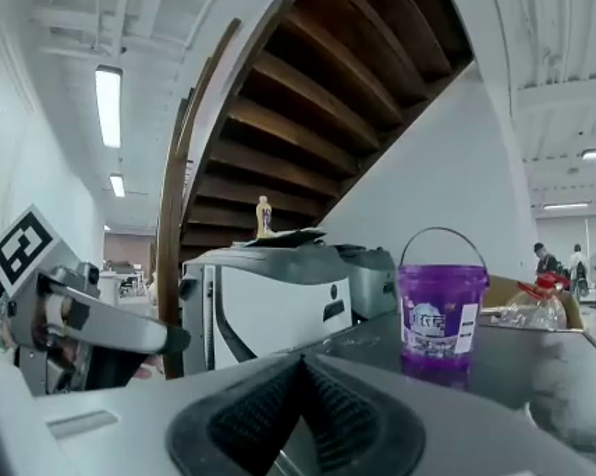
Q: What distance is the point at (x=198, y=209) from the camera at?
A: 151.5 cm
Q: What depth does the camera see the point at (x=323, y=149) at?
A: 146.3 cm
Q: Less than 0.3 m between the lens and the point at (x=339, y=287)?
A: no
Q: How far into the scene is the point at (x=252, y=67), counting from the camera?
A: 84.3 cm
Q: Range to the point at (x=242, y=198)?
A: 153.6 cm
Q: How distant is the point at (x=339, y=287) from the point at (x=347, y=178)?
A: 134.2 cm
